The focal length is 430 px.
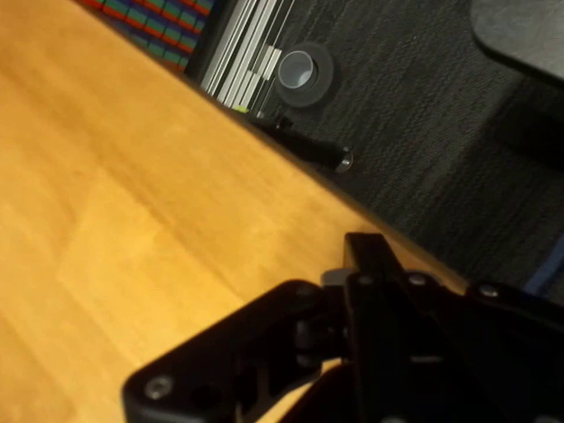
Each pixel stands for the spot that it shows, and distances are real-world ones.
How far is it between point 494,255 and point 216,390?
0.836 m

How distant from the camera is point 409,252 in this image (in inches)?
6.65

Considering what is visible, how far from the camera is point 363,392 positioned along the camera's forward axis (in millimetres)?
75

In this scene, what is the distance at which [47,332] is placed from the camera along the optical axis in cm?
27.1

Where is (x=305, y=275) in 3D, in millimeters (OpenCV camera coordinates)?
(10, 28, 191)

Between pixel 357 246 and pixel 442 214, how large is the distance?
0.754 m

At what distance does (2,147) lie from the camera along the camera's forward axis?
0.943ft

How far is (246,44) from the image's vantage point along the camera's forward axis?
1.053 m

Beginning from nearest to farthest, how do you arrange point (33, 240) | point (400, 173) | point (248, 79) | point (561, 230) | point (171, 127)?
1. point (171, 127)
2. point (33, 240)
3. point (561, 230)
4. point (400, 173)
5. point (248, 79)

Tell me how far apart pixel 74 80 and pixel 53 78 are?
0.019 m

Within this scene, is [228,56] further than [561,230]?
Yes

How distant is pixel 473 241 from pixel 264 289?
72.9 centimetres

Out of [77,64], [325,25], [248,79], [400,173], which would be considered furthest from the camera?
[248,79]

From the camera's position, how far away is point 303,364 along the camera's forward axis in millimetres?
122

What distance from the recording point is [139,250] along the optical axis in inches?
9.28

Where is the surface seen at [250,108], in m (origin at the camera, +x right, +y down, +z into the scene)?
(-0.076, -0.251, 1.051)

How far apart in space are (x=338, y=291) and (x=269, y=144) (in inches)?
3.62

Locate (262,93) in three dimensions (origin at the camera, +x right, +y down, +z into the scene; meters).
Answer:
(-0.047, -0.284, 1.034)

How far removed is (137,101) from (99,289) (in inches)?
4.30

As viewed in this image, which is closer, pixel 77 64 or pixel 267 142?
pixel 267 142

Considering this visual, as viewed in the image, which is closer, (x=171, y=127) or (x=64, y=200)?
(x=171, y=127)

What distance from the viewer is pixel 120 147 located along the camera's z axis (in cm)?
24.1

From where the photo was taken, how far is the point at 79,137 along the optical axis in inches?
10.05
